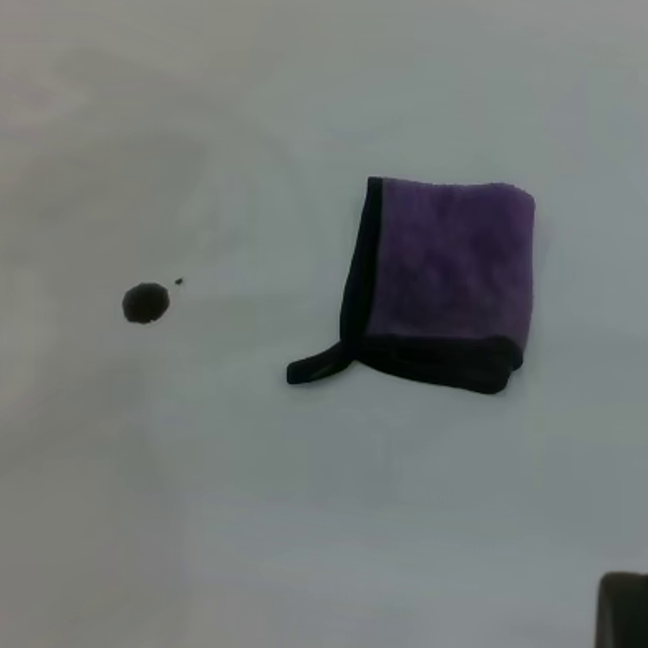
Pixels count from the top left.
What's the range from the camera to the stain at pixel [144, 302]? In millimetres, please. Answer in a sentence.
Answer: The distance between the lens and the stain at pixel [144, 302] is 574 millimeters.
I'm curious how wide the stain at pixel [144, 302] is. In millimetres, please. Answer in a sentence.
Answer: For the stain at pixel [144, 302], the width is 26 millimeters.
